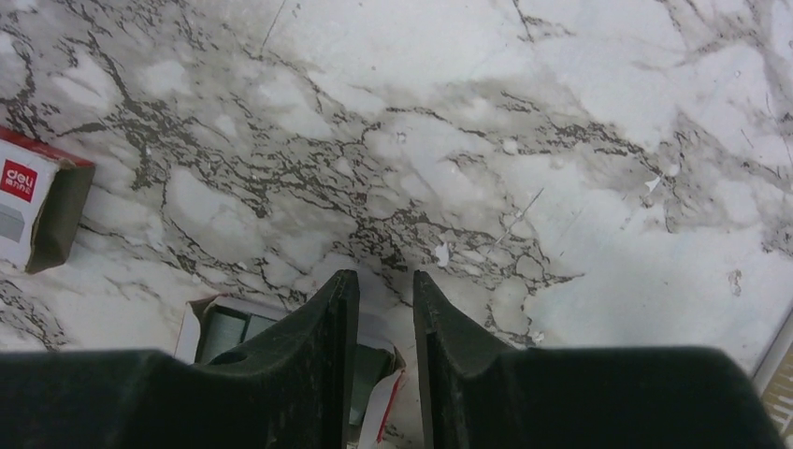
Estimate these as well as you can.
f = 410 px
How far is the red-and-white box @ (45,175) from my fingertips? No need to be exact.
11 centimetres

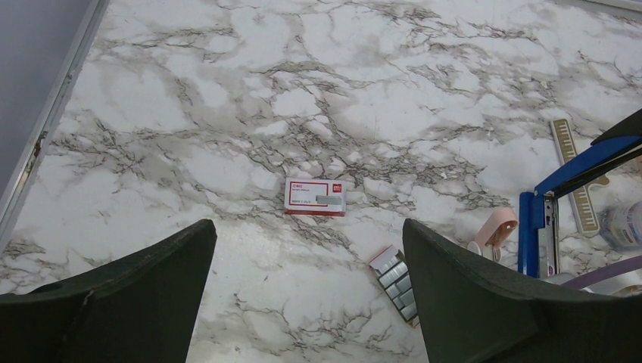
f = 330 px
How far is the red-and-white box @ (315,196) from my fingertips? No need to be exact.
21 centimetres

